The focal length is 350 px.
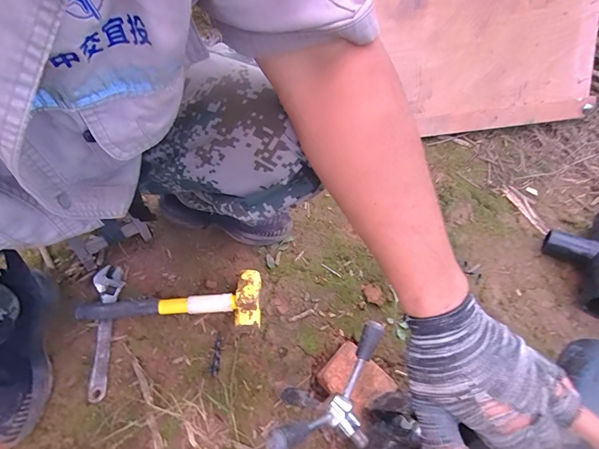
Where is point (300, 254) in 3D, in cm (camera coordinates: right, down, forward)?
(0.2, 6.2, 72.8)

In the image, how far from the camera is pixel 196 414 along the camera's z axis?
581 millimetres

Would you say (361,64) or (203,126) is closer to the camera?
(361,64)

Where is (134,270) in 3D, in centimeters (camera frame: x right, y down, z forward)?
(-33.5, 9.4, 70.7)

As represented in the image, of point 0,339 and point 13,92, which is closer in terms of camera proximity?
point 13,92

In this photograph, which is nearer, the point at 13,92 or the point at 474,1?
the point at 13,92

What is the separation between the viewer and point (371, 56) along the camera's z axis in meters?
0.26

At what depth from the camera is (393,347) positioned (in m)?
0.63

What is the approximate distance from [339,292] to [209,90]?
453 mm

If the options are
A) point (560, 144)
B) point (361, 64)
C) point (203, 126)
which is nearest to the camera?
point (361, 64)

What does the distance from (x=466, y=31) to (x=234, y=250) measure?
743mm

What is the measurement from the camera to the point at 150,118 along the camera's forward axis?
24.5cm

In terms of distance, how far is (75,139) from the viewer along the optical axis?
9.81 inches

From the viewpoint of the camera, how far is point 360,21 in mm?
237

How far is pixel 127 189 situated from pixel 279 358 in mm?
385

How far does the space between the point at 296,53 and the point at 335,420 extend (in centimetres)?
40.5

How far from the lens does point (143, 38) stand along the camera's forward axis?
20.3 centimetres

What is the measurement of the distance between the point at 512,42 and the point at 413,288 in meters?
0.86

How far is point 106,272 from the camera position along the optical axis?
689mm

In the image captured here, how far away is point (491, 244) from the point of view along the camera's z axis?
0.75 meters

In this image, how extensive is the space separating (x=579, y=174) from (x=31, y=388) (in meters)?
1.26

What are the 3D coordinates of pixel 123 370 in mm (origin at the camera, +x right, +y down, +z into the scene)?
(-305, 252, 601)

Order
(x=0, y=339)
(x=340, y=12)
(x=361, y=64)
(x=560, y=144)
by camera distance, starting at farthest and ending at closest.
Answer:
(x=560, y=144) → (x=0, y=339) → (x=361, y=64) → (x=340, y=12)
